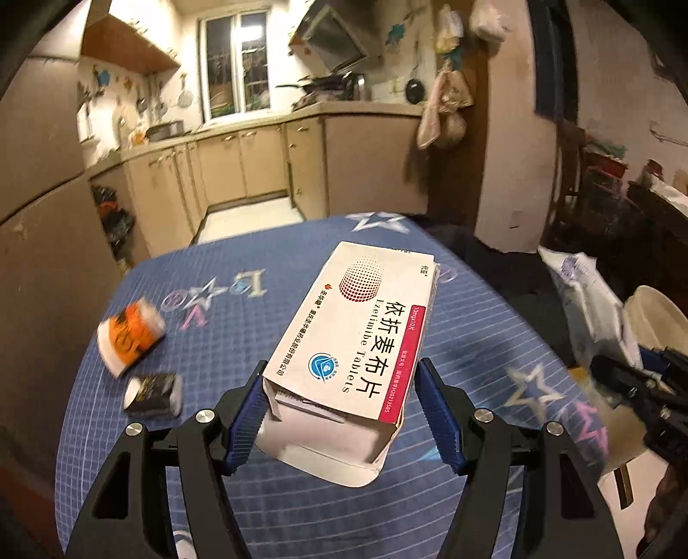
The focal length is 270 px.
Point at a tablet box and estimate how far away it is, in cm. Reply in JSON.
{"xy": [338, 377], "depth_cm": 10.7}
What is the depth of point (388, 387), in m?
0.102
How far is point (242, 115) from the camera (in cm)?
217.9
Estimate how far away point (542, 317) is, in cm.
70.6
